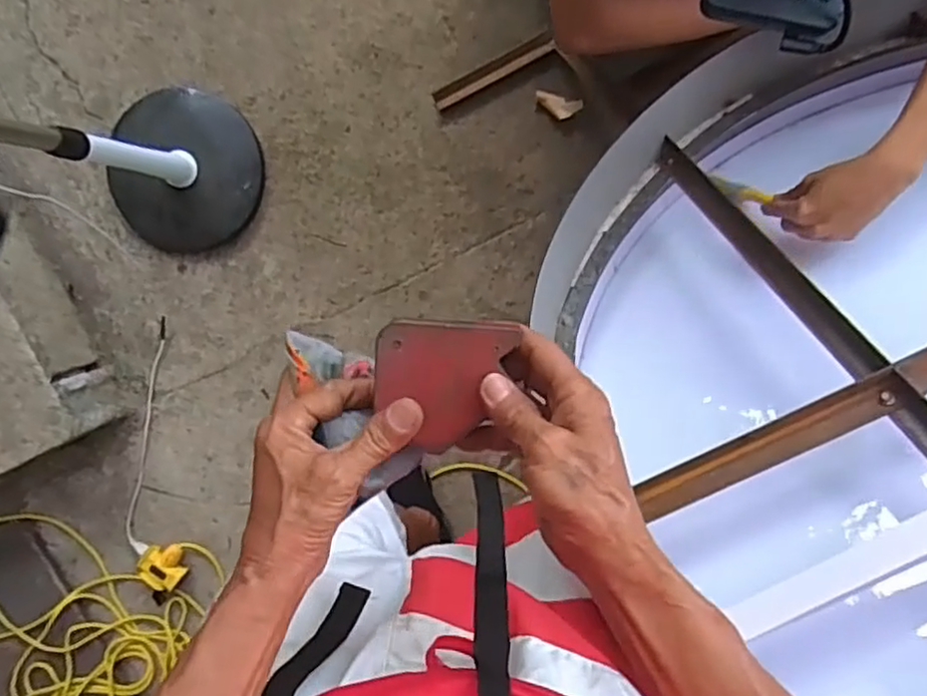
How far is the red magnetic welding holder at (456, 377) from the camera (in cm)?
40.9
